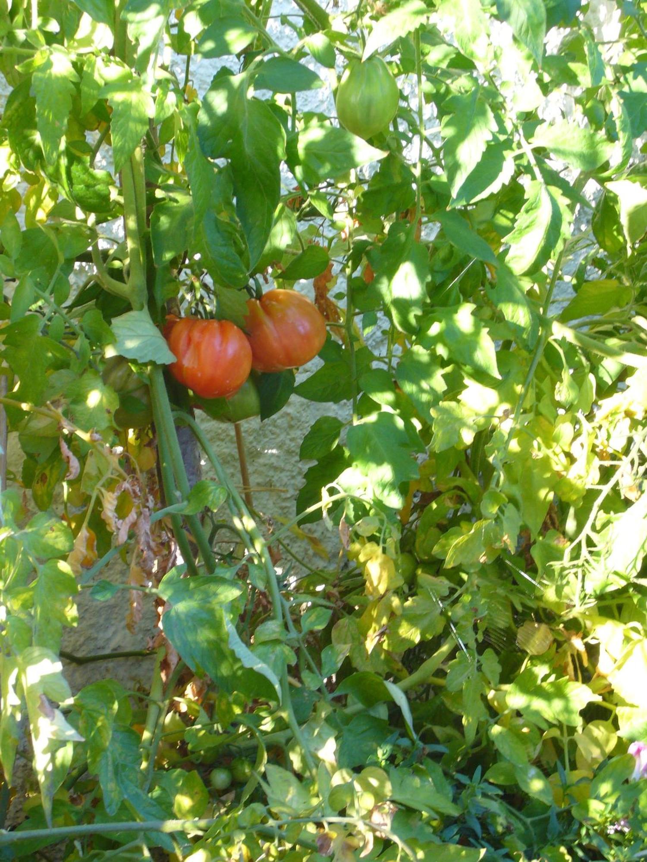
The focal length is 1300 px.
Query: Verify: width of the large green tomato at (366, 97) > 1.1 inches?
Result: Yes.
Query: Verify: width of the red ripe tomato at (208, 356) > 6.7 inches?
Result: No.
Query: Length of the straight line joining the large green tomato at (366, 97) and the red ripe tomato at (208, 356)?
Result: 11.0 inches.
Query: Where along the depth axis is the cluster of tomatoes at (248, 347), counting from the camera?
Result: 49.5 inches.
Query: Estimate the physical length of the cluster of tomatoes at (248, 347) from the picture.
Result: 6.2 inches.
